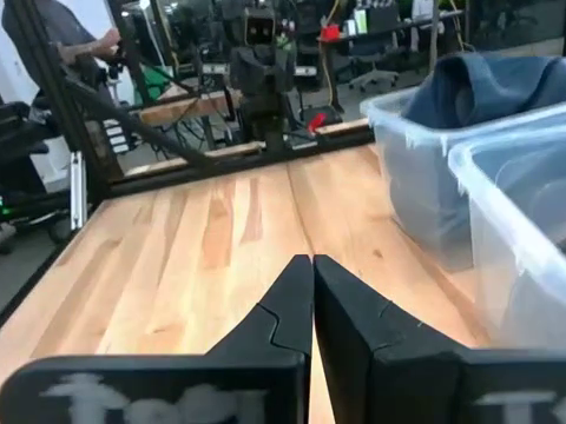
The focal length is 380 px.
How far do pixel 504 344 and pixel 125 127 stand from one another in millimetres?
685

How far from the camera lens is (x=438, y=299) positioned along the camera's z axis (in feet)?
1.154

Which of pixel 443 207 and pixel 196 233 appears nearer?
pixel 443 207

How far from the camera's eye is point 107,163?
2.555 feet

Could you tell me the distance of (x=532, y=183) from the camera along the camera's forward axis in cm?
29.1

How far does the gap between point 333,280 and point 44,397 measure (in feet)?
0.204

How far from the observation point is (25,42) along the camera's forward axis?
0.626 m

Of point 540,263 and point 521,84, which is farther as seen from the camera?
point 521,84

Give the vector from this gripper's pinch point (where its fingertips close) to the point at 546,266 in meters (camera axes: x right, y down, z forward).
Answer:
(0.095, 0.003, 0.043)

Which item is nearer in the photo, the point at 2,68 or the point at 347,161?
the point at 347,161

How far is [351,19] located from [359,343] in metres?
4.321

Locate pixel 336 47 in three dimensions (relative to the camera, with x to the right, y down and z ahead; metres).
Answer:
(0.600, -1.835, 4.281)

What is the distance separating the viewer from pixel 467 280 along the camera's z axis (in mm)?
367

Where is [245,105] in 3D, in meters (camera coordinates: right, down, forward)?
(-0.069, -0.199, 0.718)

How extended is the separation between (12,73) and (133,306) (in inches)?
135.01

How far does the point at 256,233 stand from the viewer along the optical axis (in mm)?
531

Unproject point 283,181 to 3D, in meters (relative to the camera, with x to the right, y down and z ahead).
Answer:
(0.001, -0.053, 0.678)

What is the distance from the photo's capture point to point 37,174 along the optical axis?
2960 mm

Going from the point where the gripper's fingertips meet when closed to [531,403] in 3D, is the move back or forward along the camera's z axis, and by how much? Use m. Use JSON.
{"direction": "back", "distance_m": 0.073}

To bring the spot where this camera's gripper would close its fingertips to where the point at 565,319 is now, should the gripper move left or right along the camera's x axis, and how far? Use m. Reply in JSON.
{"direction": "right", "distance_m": 0.129}

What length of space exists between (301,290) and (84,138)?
0.755m

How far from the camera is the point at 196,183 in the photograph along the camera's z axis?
75.8 cm

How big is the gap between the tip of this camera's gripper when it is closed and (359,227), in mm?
392

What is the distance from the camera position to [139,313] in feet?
1.378

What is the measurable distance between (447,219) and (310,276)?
31.7cm

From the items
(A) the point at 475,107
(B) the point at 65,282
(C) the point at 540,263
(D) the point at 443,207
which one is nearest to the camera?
(C) the point at 540,263

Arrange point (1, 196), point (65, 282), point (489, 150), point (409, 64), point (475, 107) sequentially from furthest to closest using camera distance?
point (409, 64) > point (1, 196) > point (65, 282) > point (475, 107) > point (489, 150)
